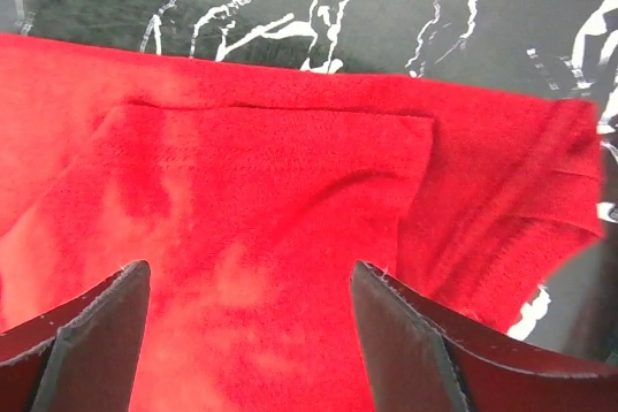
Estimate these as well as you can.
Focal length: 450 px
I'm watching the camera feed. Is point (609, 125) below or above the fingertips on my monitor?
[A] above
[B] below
[A] above

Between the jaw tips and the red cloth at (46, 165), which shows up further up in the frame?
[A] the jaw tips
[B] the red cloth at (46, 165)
[B] the red cloth at (46, 165)

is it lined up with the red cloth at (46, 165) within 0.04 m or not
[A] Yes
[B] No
[B] No

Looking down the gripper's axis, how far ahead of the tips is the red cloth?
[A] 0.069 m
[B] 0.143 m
[A] 0.069 m

